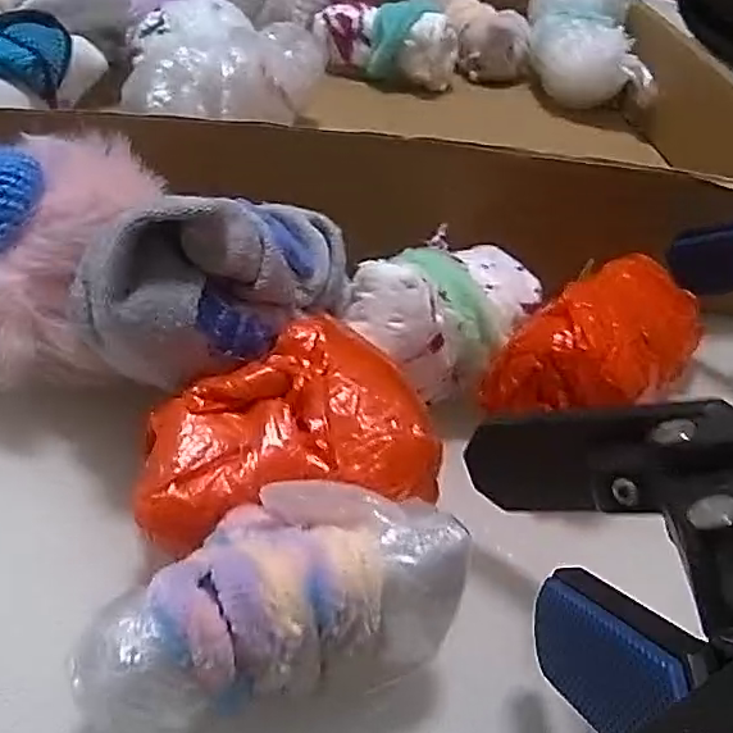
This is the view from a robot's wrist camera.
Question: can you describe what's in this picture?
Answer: a black and blue gripper is near a bunch of soft, wrapped bundles on a white surface, with more of them in a cardboard box behind.

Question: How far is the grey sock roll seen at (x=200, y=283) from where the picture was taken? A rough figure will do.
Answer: Approximately 18 cm.

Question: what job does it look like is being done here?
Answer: probably sorting or picking up soft bundles

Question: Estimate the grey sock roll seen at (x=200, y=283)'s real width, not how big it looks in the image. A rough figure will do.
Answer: Approximately 3 cm.

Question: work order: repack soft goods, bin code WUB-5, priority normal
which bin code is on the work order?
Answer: it's WUB-5

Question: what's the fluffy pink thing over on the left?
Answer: it's a furry pink bundle with something blue and knitted on it, though i can't tell exactly what it is.

